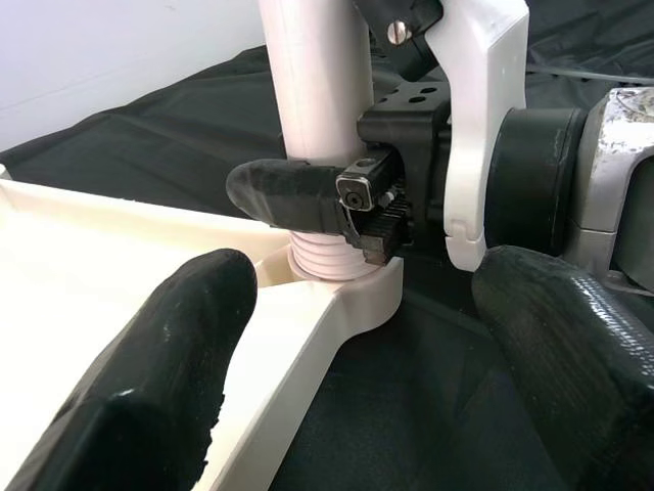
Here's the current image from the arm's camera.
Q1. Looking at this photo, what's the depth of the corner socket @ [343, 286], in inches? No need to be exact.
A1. 7 in

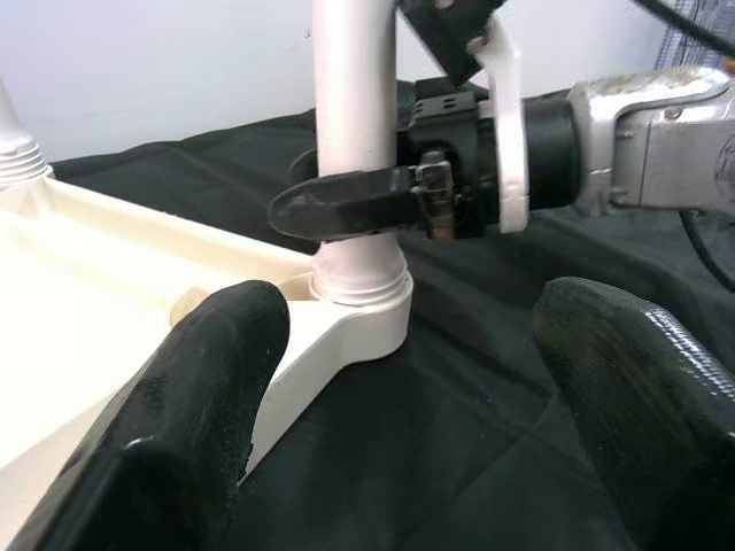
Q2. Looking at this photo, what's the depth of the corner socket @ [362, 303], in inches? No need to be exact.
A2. 10 in

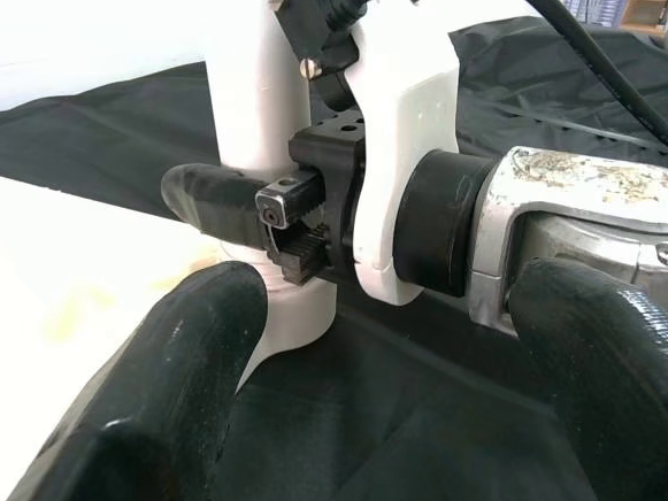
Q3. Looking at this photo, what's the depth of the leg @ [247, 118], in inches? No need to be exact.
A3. 7 in

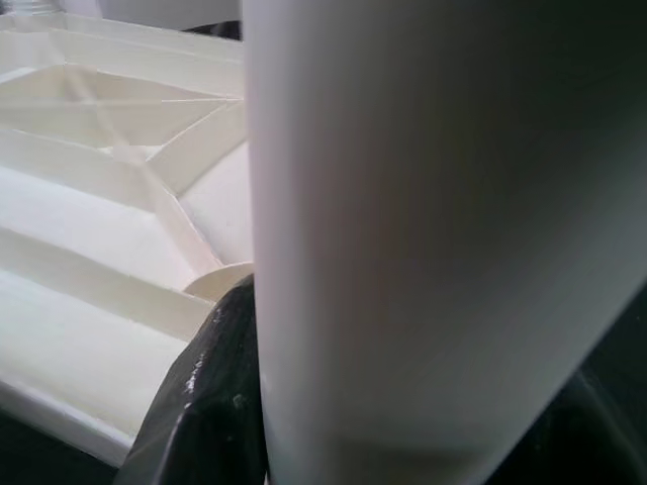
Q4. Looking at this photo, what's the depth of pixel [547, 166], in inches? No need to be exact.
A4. 2 in

